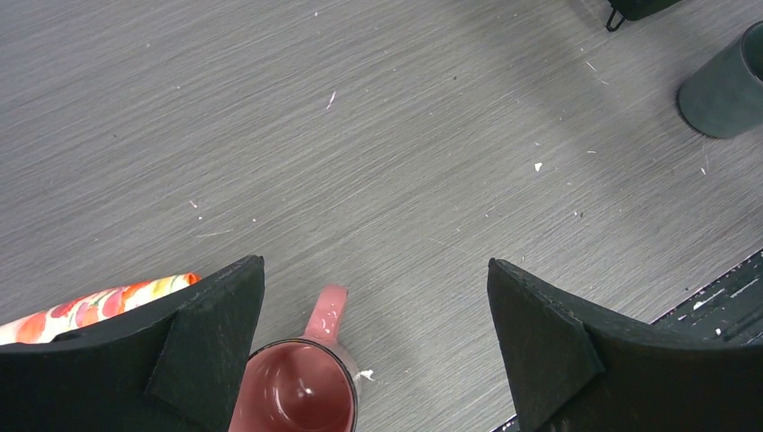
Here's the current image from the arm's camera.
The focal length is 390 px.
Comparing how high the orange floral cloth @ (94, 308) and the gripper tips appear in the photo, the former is lower.
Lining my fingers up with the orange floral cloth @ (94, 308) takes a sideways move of 0.245 m left.
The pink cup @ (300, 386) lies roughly 0.248 m from the fingertips.
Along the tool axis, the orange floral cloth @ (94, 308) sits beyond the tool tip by 0.071 m.
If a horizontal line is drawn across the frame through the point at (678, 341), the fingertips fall above it.
